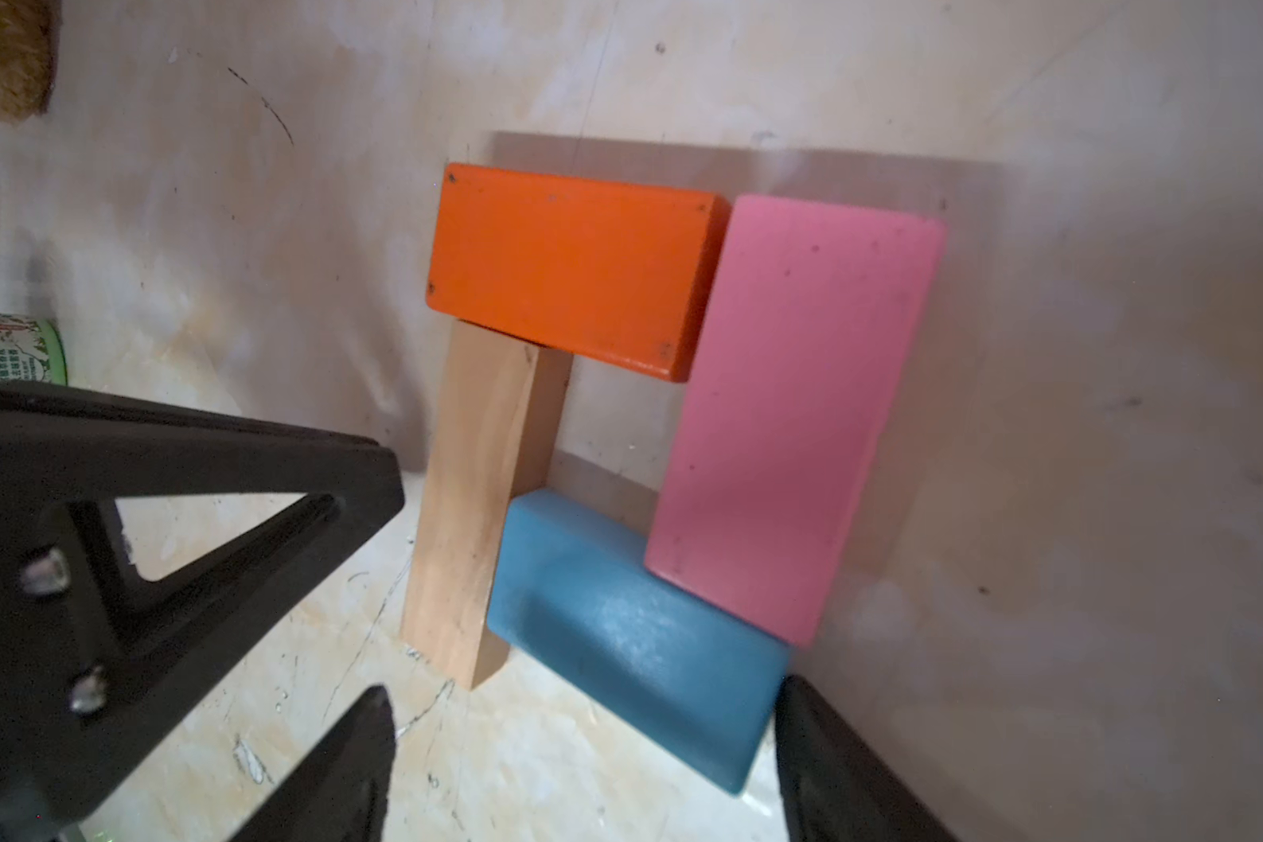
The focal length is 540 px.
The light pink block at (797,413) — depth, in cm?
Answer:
Roughly 7.9 centimetres.
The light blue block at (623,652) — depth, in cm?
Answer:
Roughly 9.9 centimetres.
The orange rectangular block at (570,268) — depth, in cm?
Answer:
Roughly 9.8 centimetres.
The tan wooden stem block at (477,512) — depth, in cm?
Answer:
Roughly 11.8 centimetres.
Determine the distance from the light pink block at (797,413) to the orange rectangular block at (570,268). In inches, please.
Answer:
Roughly 1.8 inches.
